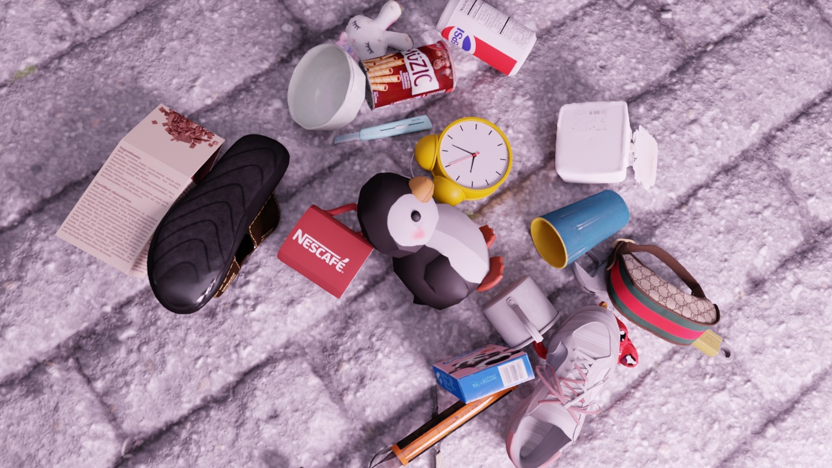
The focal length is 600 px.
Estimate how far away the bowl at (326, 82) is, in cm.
80.4
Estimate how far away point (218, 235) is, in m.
0.723
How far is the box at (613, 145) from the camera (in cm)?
86.5
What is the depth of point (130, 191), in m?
0.722
